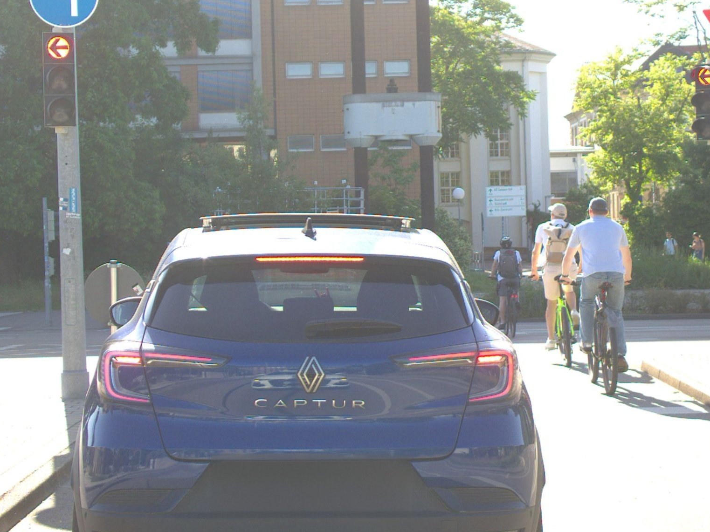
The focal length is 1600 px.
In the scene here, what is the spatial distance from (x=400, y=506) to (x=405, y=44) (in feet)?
246

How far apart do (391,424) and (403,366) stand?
0.22 m

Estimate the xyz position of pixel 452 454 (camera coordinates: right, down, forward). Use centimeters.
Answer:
(35, 66, 565)

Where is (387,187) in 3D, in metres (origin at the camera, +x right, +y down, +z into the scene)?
(1.30, -3.14, 63.90)

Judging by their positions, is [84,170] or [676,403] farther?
[84,170]

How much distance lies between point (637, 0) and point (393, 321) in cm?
6431

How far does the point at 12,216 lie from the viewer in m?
51.5

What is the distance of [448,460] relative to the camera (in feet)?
18.5

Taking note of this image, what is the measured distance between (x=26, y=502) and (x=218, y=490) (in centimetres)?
334

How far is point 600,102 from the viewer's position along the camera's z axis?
7851 cm

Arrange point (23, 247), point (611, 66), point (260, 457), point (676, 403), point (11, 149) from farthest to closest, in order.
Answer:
point (611, 66)
point (23, 247)
point (11, 149)
point (676, 403)
point (260, 457)

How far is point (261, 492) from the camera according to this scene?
5.59m

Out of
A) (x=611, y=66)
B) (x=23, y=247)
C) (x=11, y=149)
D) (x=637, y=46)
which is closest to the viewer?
(x=11, y=149)

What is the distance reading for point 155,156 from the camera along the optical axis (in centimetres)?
6321

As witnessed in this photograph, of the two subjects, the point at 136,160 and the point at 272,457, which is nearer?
the point at 272,457

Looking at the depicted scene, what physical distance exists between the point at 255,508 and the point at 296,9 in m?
75.0

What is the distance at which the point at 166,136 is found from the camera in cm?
6399

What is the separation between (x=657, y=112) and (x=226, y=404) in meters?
71.9

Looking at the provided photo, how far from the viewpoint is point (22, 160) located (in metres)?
51.1

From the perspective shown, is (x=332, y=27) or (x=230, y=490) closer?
(x=230, y=490)

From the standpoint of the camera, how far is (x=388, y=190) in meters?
63.8

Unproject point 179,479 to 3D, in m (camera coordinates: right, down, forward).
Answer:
(-0.62, 0.75, 5.65)

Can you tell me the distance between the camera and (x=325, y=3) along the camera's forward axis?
260 feet
